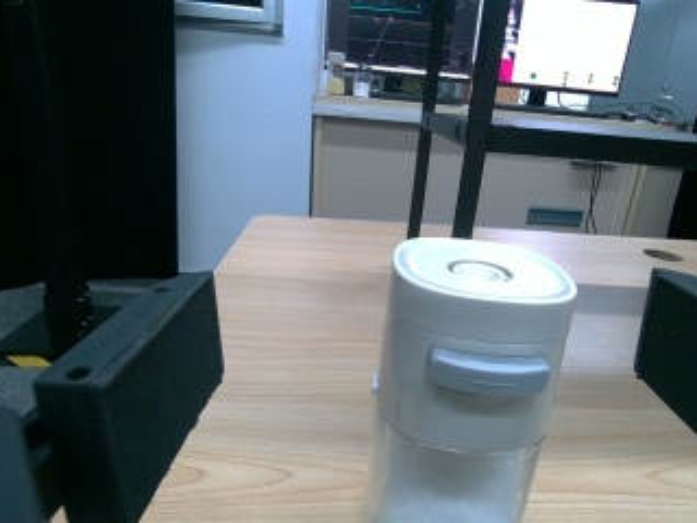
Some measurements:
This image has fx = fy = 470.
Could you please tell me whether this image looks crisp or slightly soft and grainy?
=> Slightly soft and grainy
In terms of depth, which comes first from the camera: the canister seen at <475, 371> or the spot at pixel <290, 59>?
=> canister seen at <475, 371>
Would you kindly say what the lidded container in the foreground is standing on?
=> A wooden table
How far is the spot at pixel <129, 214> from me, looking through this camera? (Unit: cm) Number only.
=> 153.1
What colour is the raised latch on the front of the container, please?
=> Light blue-grey
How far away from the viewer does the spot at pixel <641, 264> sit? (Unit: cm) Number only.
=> 55.6
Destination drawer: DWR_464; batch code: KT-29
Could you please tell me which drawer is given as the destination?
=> DWR_464
